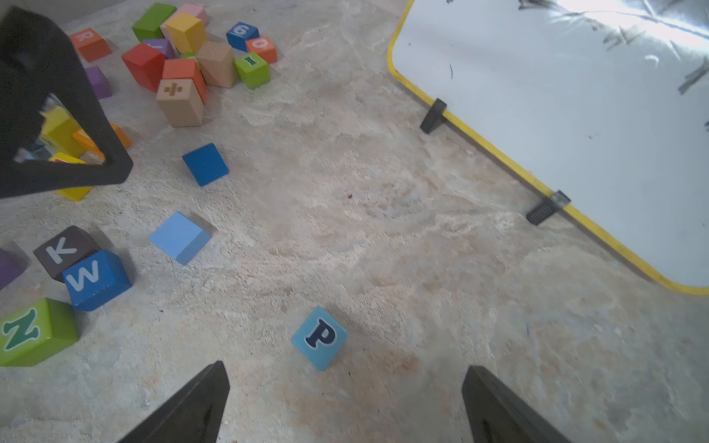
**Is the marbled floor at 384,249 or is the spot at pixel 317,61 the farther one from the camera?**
The spot at pixel 317,61.

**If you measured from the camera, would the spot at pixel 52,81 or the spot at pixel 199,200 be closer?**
The spot at pixel 52,81.

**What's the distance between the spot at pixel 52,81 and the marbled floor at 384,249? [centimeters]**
20.8cm.

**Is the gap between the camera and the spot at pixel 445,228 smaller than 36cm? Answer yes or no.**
Yes.

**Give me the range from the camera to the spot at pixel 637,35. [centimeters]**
17.7cm.

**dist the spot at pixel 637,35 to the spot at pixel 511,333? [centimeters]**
21.9cm.

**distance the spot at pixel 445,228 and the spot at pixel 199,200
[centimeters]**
23.3cm.

